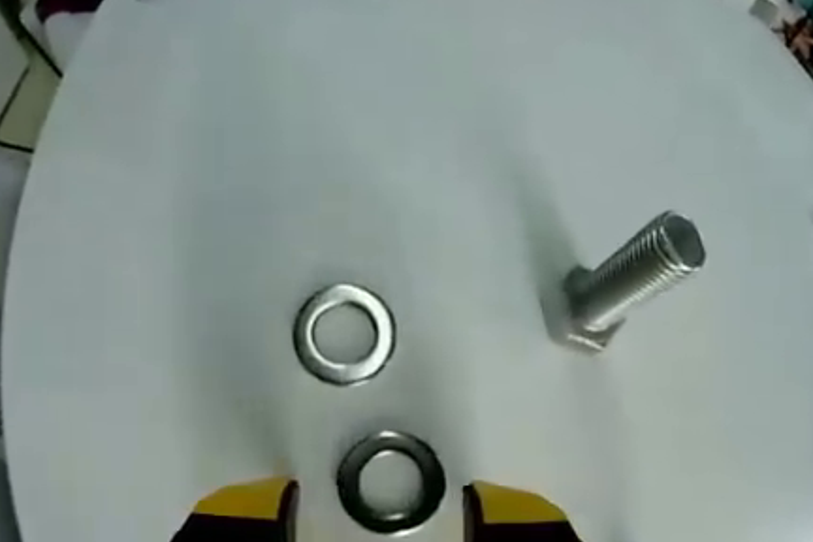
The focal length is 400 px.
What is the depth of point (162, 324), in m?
0.14
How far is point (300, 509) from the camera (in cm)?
12.2
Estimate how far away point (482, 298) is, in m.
0.14
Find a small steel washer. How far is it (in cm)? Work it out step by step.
Location: (341, 294)
Opposite edges: (294, 334), (394, 334)
Size in pixels = 394 − 294 = 100 px
Real size ≈ 3.5 cm
Depth = focal length × real size / size in pixels = 400 × 3.5 / 100 = 14.0 cm
